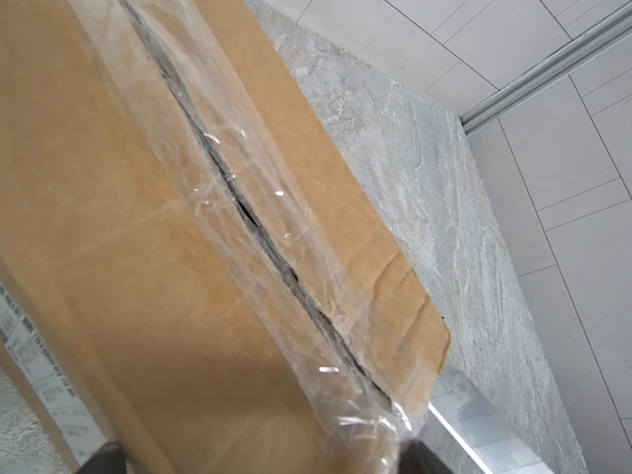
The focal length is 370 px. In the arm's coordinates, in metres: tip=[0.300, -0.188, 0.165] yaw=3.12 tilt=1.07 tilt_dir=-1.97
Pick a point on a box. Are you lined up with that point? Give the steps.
Box: pixel (153, 331)
Where the gripper would land, going straight down: (258, 461)
Gap right in the picture ≈ -0.032 m
Gap up in the picture ≈ 0.027 m
Picture right, in the arm's axes = (cos(yaw), sin(yaw)) = (cos(3.12), sin(3.12)) = (-1.000, 0.022)
Picture up, in the arm's axes = (-sin(yaw), cos(yaw)) = (-0.022, -1.000)
Move = gap right × picture right + gap up × picture up = -0.032 × (-1.000, 0.022) + 0.027 × (-0.022, -1.000) = (0.031, -0.028) m
Goal = tip + move = (0.300, -0.188) + (0.031, -0.028) = (0.331, -0.216) m
Length of the move = √(0.031² + (-0.028)²) = 0.042 m
Lined up (within 0.02 m)? 0.042 ≥ 0.02, so no
